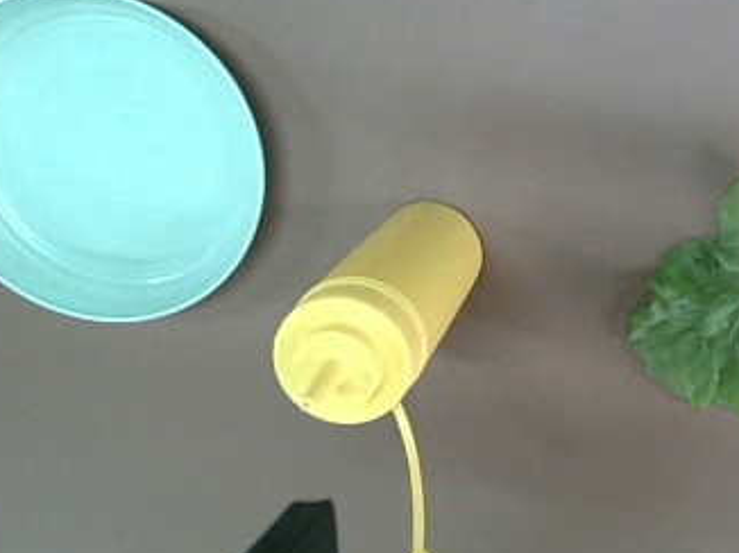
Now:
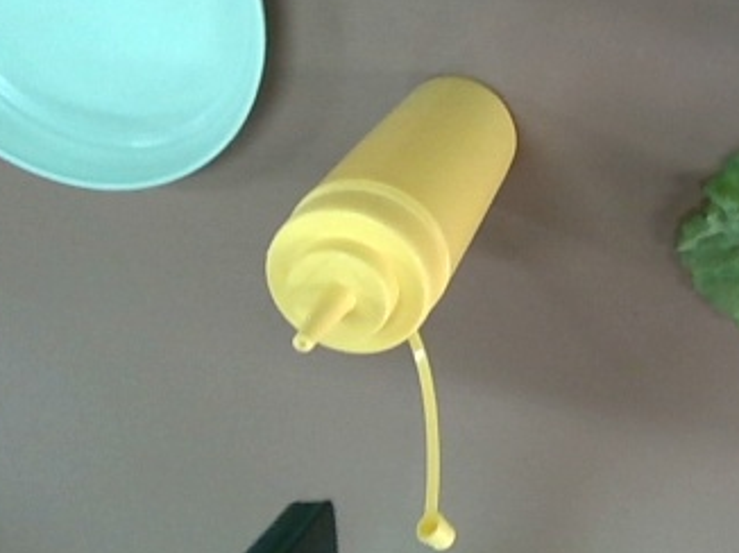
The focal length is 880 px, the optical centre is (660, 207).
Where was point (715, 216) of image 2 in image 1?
[657, 305]
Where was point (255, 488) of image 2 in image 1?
out of view
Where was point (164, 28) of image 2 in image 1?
[177, 179]
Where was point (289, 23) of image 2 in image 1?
[284, 167]
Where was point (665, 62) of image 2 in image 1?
[604, 176]
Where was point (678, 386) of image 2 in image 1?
[642, 468]
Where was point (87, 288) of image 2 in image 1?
[98, 421]
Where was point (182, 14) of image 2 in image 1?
[193, 166]
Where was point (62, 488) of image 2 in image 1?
out of view
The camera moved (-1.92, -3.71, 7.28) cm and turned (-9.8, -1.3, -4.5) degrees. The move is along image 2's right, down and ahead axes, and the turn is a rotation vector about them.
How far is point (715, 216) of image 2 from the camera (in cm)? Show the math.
In image 1: (657, 305)
Lens distortion: small
Without the rotation = (657, 305) rotated by (9.8, 1.3, 4.5) degrees = (675, 154)
Disparity in y = 154 − 216 = -62 px
Pixels from centre = 154 − 207 = -53 px
Depth = (focal length × move down − pixels from centre × move ahead) ÷ disparity = (880 × (-3.71) − (-53) × 7.28) ÷ (-62) = (-3264.8 − (-385.84)) ÷ (-62) = -2878.96 ÷ (-62) = 46.4 cm
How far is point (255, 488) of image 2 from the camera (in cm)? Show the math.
In image 1: out of view, so can't triangulate
Depth ≈ 58.5 cm
